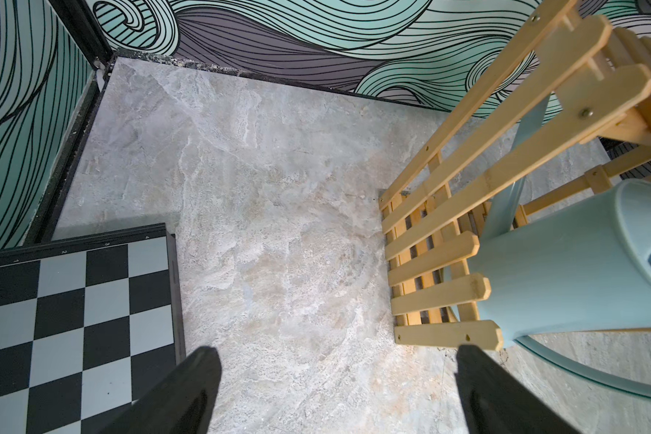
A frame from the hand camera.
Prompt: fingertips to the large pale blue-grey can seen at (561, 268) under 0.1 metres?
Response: No.

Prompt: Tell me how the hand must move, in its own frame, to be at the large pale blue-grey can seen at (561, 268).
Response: 0.204 metres to the right / 0.052 metres down / 0.117 metres forward.

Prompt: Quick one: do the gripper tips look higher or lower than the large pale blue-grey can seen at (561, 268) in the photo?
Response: Lower.

